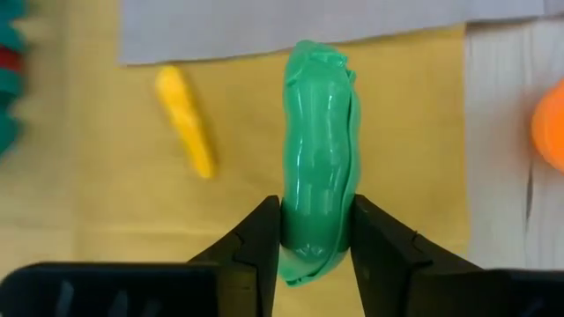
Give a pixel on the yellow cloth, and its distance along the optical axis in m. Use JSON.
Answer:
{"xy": [107, 211], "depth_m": 0.168}

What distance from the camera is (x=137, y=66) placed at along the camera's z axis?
169 mm

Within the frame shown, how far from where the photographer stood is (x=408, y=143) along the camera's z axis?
141 mm

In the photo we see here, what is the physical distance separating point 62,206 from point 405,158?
20.1cm

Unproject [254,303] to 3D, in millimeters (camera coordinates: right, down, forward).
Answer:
(-6, 30, 61)

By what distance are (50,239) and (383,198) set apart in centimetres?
19.9

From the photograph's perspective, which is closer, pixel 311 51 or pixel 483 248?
pixel 311 51

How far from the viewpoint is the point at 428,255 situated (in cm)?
6.3

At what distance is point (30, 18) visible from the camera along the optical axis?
0.182 meters

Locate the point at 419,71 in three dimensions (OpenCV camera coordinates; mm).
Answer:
(68, -45, 143)

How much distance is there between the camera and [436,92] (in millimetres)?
141

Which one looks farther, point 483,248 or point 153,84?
point 153,84

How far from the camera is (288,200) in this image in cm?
9.2

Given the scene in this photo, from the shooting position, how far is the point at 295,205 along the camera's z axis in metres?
0.090

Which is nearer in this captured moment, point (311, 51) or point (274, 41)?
point (311, 51)

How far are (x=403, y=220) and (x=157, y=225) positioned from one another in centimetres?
13.4

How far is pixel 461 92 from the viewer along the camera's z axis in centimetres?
14.2

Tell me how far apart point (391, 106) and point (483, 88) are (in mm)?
47
